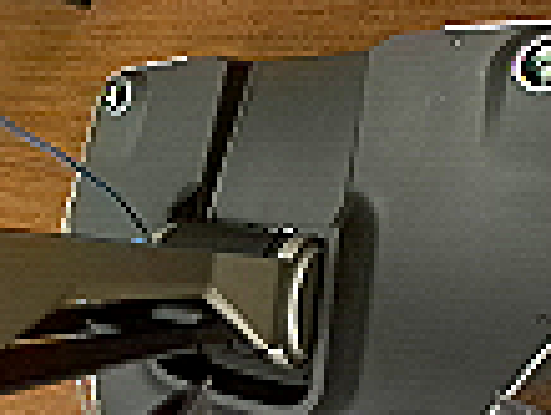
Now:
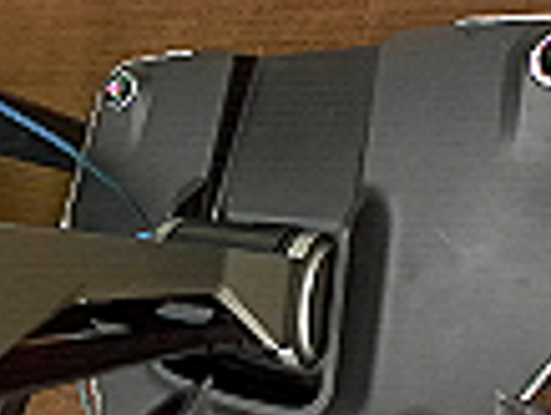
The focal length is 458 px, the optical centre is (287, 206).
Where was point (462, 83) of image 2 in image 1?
[447, 89]
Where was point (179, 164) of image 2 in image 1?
[174, 168]
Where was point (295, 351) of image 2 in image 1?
[285, 351]
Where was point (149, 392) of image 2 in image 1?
[145, 392]
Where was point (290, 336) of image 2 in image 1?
[280, 336]
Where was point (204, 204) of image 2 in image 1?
[199, 208]
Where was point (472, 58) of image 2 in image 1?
[457, 64]
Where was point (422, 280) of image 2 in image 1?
[408, 281]
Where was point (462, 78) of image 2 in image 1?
[447, 84]
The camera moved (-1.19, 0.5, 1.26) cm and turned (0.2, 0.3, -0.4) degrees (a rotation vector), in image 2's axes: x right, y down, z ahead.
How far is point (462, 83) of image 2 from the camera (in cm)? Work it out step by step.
Same point in image 1: (447, 89)
Lens distortion: small
Without the rotation = (447, 89) rotated by (-0.2, -0.3, 0.4) degrees = (445, 92)
Parallax in x = 445 − 462 = -17 px
Pixels from centre = 445 − 287 = 158 px
Depth = (focal length × move right − pixels from centre × move ahead) ÷ parallax = (458 × (-1.19) − 158 × 1.26) ÷ (-17) = (-545.02 − 199.08) ÷ (-17) = -744.1 ÷ (-17) = 43.8 cm
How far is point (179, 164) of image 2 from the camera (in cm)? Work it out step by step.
Same point in image 1: (174, 168)
Lens distortion: small
Without the rotation = (174, 168) rotated by (-0.2, -0.3, 0.4) degrees = (172, 169)
Parallax in x = 172 − 179 = -7 px, too small to triangulate
Estimated depth ≈ 56.9 cm
